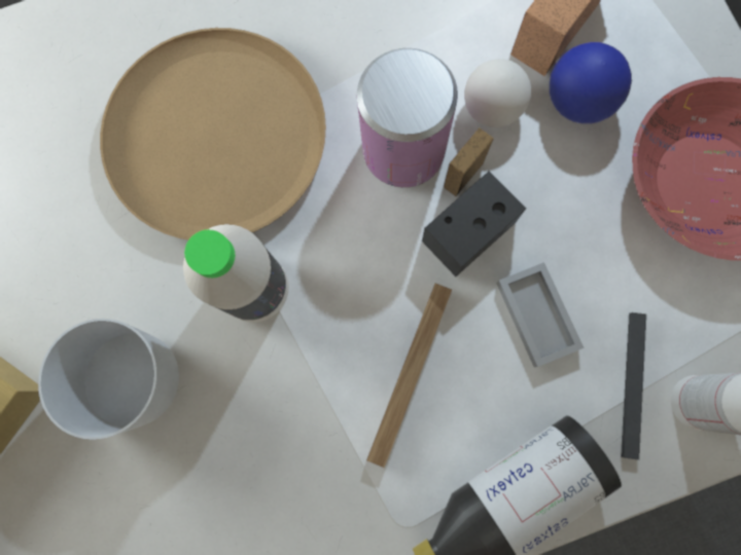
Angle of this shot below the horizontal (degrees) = 79
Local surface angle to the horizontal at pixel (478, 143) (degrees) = 0
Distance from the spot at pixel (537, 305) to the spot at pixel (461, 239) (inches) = 3.6
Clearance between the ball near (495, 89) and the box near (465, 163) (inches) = 0.8
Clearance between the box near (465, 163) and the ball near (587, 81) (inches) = 2.8
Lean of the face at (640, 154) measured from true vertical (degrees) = 37
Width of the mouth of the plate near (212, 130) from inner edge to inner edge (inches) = 7.8
